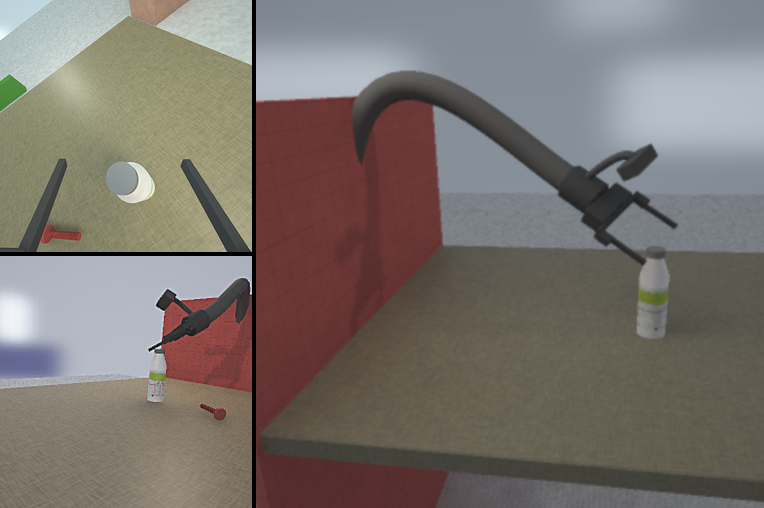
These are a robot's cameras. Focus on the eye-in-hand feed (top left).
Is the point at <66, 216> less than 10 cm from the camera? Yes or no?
No.
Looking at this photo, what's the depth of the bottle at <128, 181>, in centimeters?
12.4 cm.
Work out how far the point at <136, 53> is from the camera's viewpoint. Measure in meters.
0.424 m.
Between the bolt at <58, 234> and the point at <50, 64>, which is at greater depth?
The point at <50, 64>.
